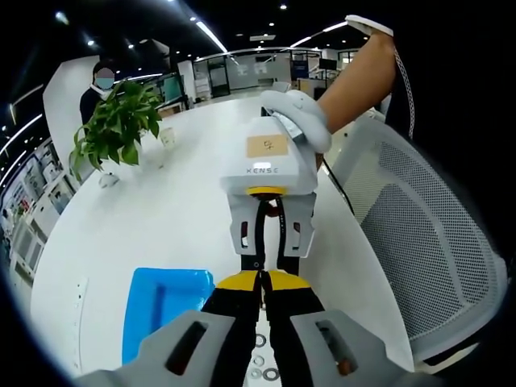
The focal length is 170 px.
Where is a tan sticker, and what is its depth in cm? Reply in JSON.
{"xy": [260, 145], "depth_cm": 10.2}
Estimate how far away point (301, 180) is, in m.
0.103
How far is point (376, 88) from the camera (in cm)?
16.2
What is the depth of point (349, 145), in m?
0.321
